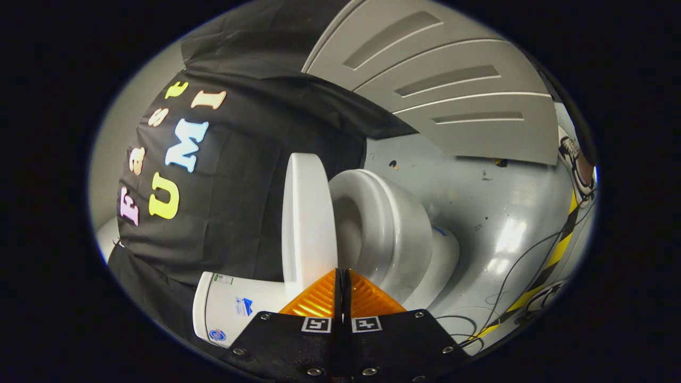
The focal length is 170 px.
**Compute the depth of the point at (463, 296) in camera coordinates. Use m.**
0.378 m

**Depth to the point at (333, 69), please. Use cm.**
25.5 cm

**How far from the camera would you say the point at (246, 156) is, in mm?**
960 mm

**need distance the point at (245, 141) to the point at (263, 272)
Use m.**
1.048 m

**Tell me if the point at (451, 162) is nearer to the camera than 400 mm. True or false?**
false

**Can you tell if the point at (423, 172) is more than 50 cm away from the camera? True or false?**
true

